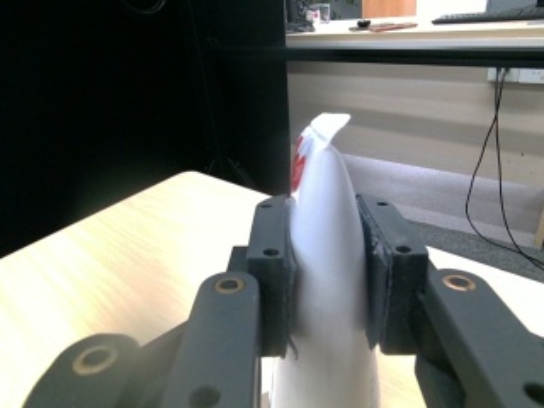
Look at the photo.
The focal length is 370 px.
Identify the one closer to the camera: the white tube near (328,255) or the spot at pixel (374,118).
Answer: The white tube near (328,255).
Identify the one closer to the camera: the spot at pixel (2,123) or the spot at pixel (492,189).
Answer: The spot at pixel (2,123).
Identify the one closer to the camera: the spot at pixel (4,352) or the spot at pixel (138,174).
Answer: The spot at pixel (4,352).
